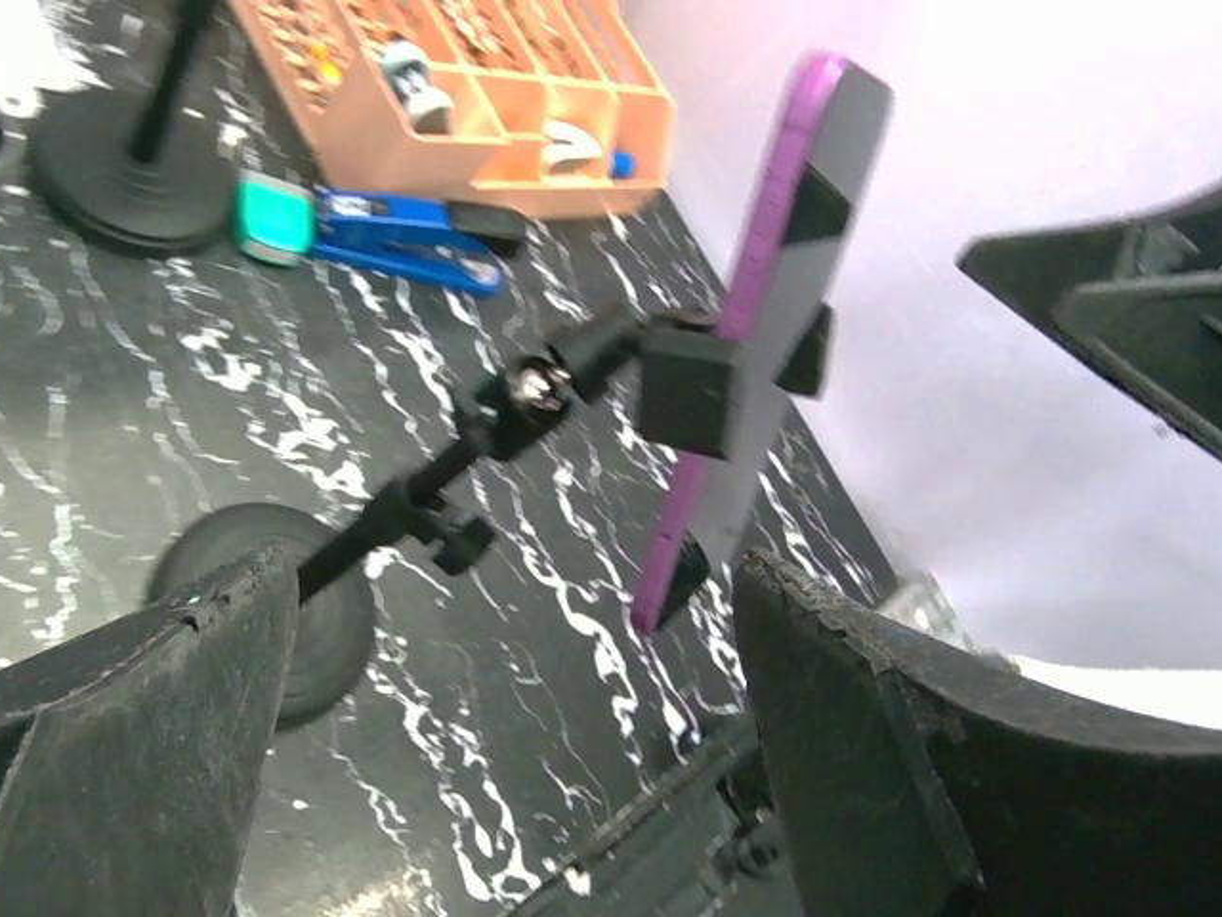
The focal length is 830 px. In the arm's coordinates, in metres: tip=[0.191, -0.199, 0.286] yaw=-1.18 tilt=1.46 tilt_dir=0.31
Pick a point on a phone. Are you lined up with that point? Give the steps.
Phone: pixel (835, 106)
Going straight down, the gripper lands at: (138, 798)
Error right in the image ≈ 0.035 m
Error up in the image ≈ 0.087 m
Image right, in the arm's axes = (cos(yaw), sin(yaw)) = (cos(-1.18), sin(-1.18)) = (0.381, -0.925)
Image up, in the arm's axes = (-sin(yaw), cos(yaw)) = (0.925, 0.381)
Move = error right × image right + error up × image up = 0.035 × (0.381, -0.925) + 0.087 × (0.925, 0.381) = (0.094, 0.001) m
Goal = tip + move = (0.191, -0.199) + (0.094, 0.001) = (0.285, -0.198) m
Length of the move = √(0.094² + 0.001²) = 0.094 m
Lined up (within 0.02 m)? 0.094 ≥ 0.02, so no
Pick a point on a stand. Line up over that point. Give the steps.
Stand: pixel (132, 172)
Going straight down, the gripper lands at: (138, 798)
Error right in the image ≈ -0.083 m
Error up in the image ≈ 0.316 m
Image right, in the arm's axes = (cos(yaw), sin(yaw)) = (cos(-1.18), sin(-1.18)) = (0.381, -0.925)
Image up, in the arm's axes = (-sin(yaw), cos(yaw)) = (0.925, 0.381)
Move = error right × image right + error up × image up = -0.083 × (0.381, -0.925) + 0.316 × (0.925, 0.381) = (0.261, 0.197) m
Goal = tip + move = (0.191, -0.199) + (0.261, 0.197) = (0.452, -0.002) m
Length of the move = √(0.261² + 0.197²) = 0.327 m
Already lined up (within 0.02 m)? 0.327 ≥ 0.02, so no
